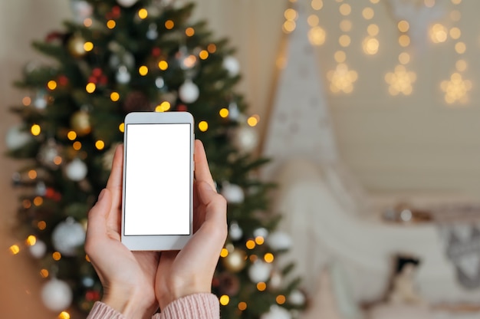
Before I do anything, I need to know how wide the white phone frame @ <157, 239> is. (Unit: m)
Looks like 0.079 meters.

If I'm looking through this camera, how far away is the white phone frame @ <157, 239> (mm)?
About 875 millimeters from the camera.

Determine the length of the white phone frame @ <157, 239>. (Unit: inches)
I'd say 6.3 inches.

